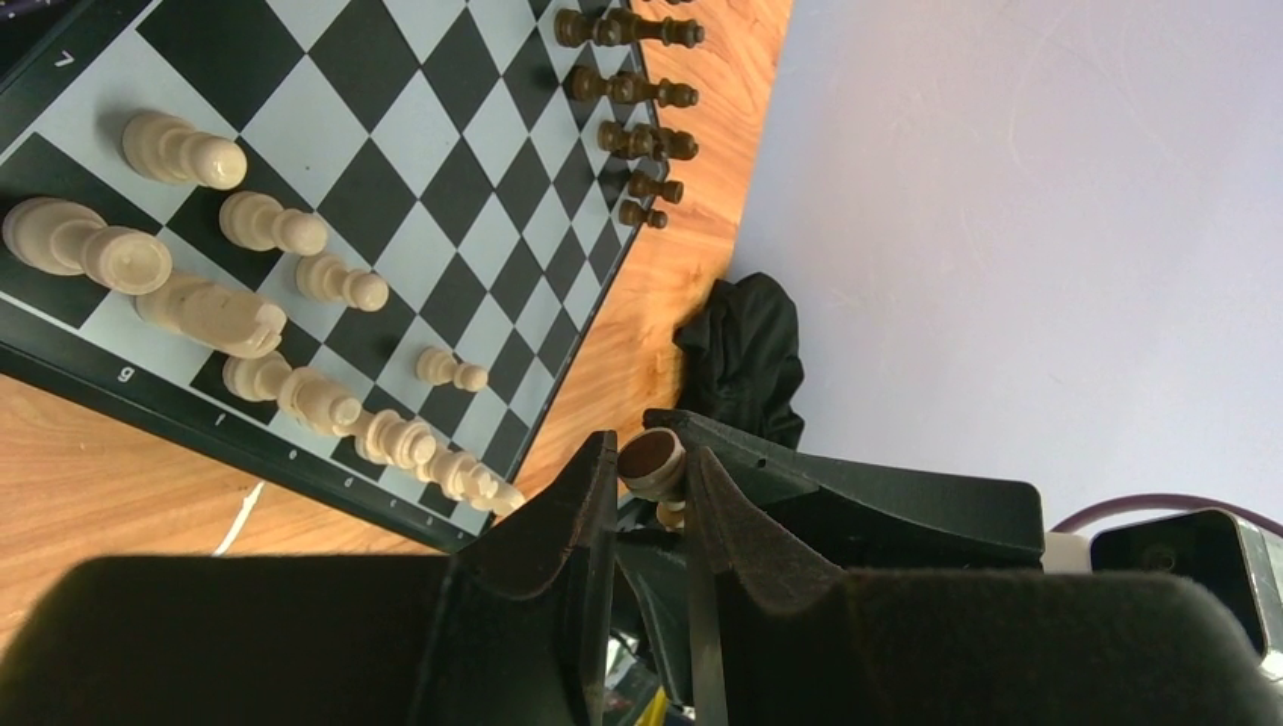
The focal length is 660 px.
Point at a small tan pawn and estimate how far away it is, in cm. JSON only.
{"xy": [332, 283], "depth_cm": 20.1}
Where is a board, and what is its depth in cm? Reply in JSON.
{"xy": [407, 124], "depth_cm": 22.6}
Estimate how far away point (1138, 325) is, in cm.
62.1
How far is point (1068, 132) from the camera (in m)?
0.620
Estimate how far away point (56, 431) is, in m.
0.168
